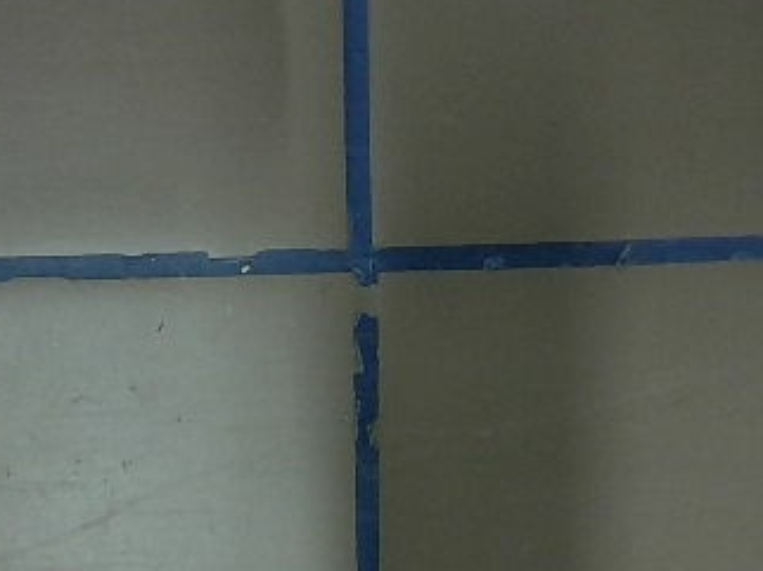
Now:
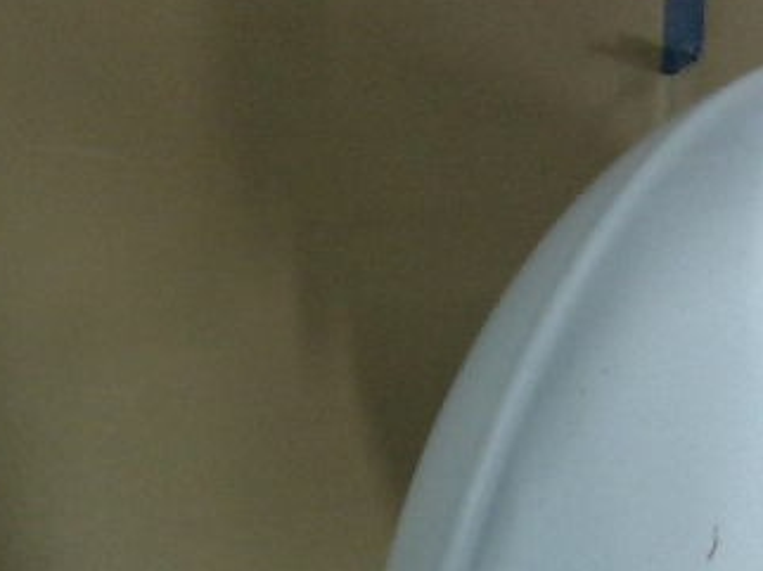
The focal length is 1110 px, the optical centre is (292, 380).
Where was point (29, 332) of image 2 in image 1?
[627, 12]
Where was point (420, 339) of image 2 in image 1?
out of view
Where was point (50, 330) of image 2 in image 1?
[638, 12]
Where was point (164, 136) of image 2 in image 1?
out of view
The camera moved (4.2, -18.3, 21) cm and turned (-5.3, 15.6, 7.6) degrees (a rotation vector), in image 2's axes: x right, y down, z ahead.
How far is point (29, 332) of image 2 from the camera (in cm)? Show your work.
Match in image 1: (627, 12)
Lens distortion: small
Without the rotation = (627, 12) rotated by (5.3, -15.6, -7.6) degrees = (264, -111)
Parallax in y = -111 − 332 = -443 px
Pixels from centre = -111 − 380 = -491 px
Depth = (focal length × move down − pixels from centre × move ahead) ÷ parallax = (1110 × (-18.3) − (-491) × 21) ÷ (-443) = (-20313 − (-10311)) ÷ (-443) = -10002 ÷ (-443) = 22.6 cm
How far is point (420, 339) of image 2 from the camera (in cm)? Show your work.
Match in image 1: out of view, so can't triangulate
Depth ≈ 24.7 cm
